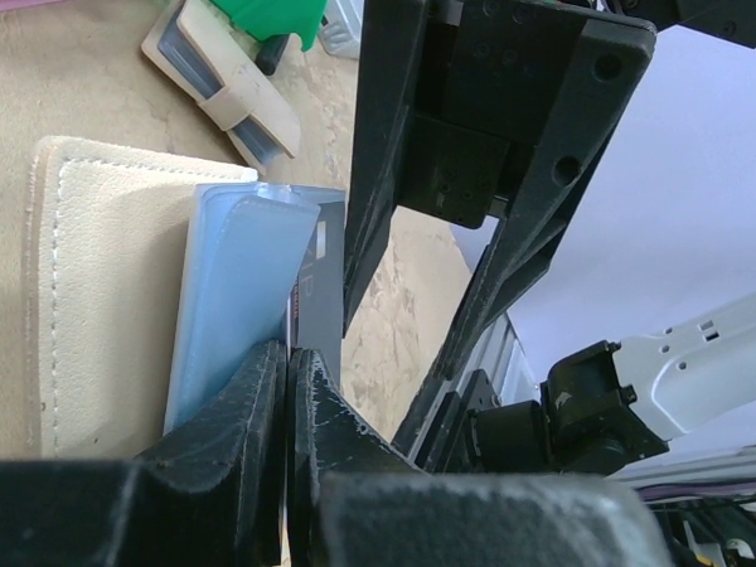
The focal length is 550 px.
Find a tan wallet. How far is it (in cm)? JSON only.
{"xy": [190, 47], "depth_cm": 29.5}
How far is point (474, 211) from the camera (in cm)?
23.4
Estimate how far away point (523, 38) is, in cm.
18.1
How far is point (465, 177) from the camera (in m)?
0.224
